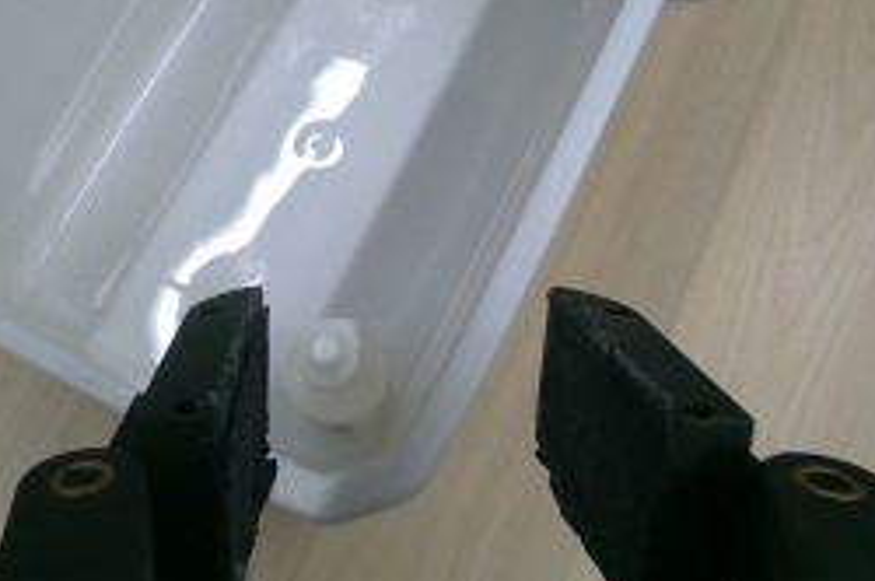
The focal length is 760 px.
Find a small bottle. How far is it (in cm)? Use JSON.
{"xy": [330, 376], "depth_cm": 25.2}
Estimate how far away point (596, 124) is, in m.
0.16
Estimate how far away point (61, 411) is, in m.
0.28
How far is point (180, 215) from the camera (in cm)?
29.7
